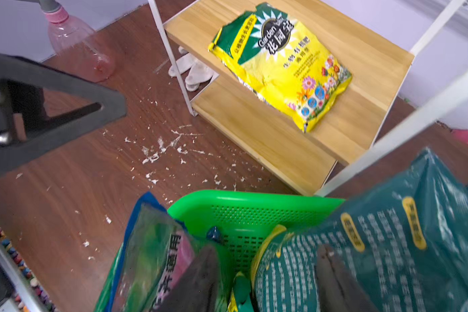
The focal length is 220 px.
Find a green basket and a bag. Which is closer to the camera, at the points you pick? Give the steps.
Green basket: pixel (244, 214), depth: about 33.9 cm
Bag: pixel (267, 48), depth: about 24.7 cm
Comparison: 24.7 < 33.9
Closer to the camera: bag
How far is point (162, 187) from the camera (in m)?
0.404
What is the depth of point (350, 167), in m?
0.231
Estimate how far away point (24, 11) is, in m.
0.449
